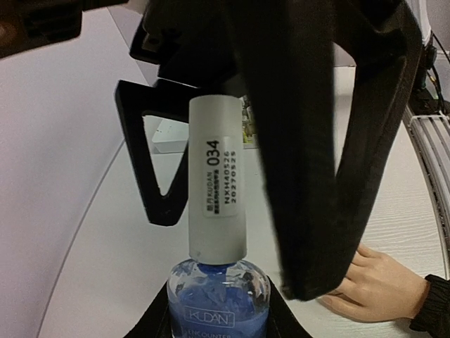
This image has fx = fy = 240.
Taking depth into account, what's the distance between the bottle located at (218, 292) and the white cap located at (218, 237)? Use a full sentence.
The white cap located at (218, 237) lies at a distance from the bottle located at (218, 292) of about 1.5 cm.
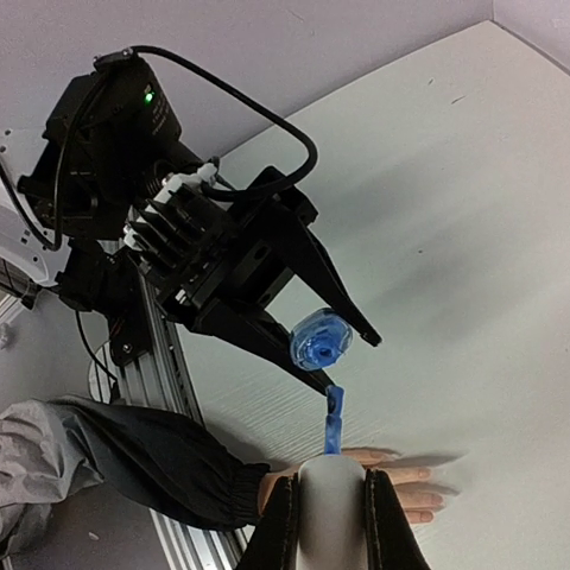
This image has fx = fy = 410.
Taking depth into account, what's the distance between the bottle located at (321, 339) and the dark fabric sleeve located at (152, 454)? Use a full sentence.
The dark fabric sleeve located at (152, 454) lies at a distance from the bottle located at (321, 339) of about 34.1 cm.
